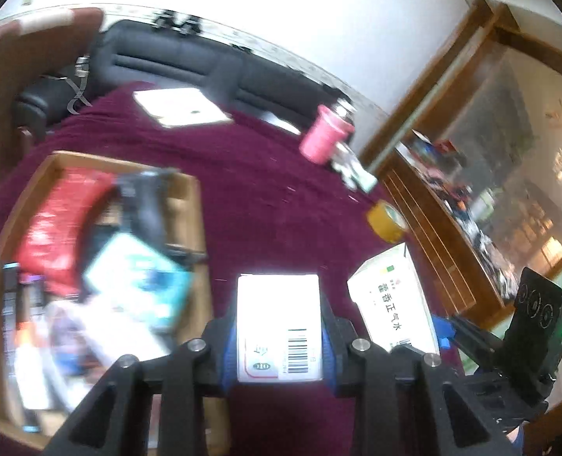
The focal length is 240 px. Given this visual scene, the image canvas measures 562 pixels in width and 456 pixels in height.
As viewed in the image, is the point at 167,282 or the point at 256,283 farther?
the point at 167,282

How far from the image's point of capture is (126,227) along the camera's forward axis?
0.669 ft

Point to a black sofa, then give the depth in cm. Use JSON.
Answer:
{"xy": [202, 70], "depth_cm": 111.0}

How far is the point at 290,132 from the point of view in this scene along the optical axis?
68.3 centimetres

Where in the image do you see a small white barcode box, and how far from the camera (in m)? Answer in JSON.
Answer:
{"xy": [280, 323], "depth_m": 0.093}

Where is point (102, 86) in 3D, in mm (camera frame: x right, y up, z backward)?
(-993, 807, -880)

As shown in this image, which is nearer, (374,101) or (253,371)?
(253,371)

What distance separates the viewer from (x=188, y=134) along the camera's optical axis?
0.42 metres

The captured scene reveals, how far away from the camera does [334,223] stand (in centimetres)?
46.7

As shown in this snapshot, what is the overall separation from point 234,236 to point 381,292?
21.3 cm

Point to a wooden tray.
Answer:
(197,222)

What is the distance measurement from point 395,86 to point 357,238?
1776 mm

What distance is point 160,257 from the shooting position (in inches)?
7.12

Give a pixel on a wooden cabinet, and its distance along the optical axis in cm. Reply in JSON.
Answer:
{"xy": [435, 222], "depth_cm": 103.6}

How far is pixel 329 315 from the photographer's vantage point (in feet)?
0.32

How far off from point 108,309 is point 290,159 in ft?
1.66

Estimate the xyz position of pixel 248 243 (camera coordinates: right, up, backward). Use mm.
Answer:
(-43, -20, -318)

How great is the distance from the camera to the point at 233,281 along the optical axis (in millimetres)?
267

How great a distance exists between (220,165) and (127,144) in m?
0.17

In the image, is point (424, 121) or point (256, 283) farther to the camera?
point (424, 121)

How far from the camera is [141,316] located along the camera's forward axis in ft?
0.47
